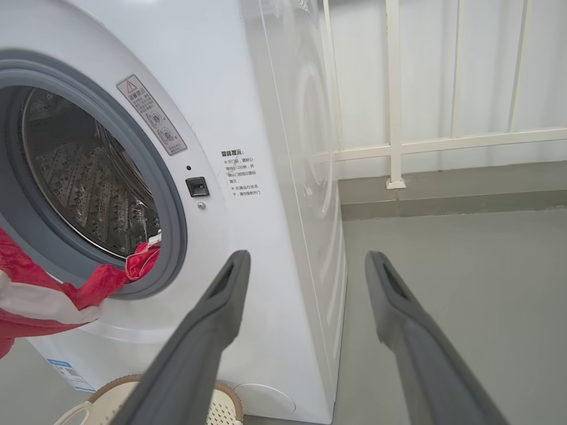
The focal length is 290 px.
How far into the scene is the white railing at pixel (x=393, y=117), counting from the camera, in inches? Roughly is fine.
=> about 44 in
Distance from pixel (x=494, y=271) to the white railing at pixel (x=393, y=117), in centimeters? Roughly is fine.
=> about 66 cm
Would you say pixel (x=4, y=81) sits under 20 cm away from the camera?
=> no
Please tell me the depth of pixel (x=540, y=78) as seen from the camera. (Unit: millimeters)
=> about 988 mm
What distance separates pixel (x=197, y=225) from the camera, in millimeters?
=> about 363 mm
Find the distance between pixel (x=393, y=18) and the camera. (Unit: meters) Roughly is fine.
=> about 0.98 m
